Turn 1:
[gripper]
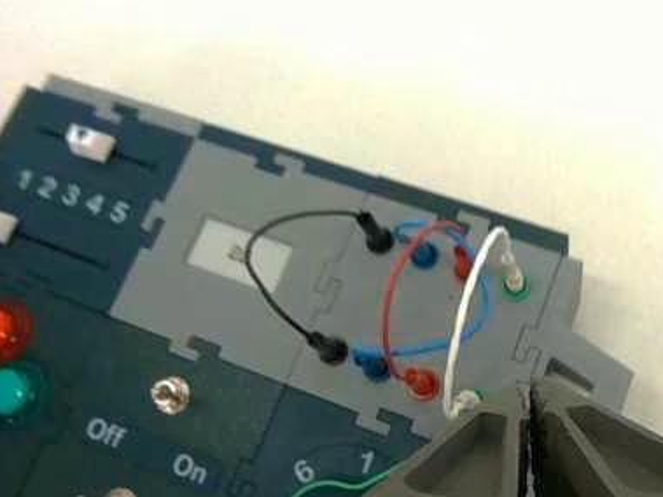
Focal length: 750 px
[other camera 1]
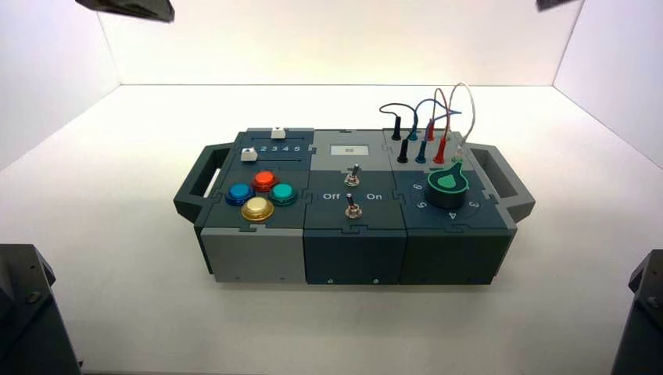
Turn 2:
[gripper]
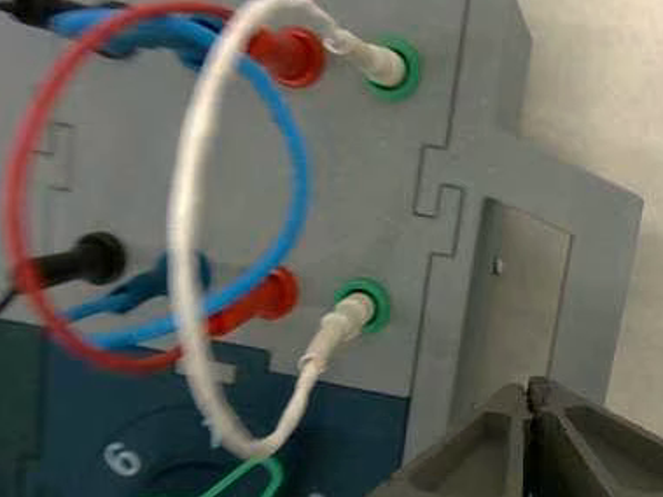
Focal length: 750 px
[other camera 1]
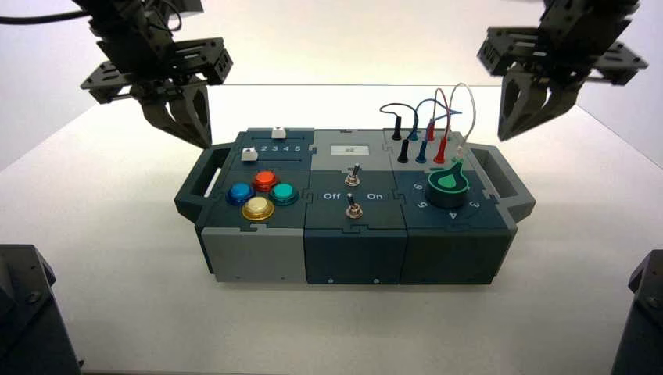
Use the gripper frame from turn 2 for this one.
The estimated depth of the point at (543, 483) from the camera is 117 millimetres.
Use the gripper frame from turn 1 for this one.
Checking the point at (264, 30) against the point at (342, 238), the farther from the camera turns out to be the point at (264, 30).
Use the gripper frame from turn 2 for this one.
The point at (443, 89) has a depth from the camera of 173 millimetres.
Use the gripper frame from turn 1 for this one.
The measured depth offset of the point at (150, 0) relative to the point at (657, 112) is 141 millimetres.
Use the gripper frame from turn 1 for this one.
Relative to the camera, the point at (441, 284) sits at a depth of 343 millimetres.
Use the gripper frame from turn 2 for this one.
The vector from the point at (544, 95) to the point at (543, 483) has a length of 167 millimetres.
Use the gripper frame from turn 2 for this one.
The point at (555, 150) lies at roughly 251 millimetres from the camera.
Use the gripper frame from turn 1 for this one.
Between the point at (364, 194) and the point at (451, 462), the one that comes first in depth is the point at (451, 462).
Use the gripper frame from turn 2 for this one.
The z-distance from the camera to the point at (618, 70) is 242 millimetres.
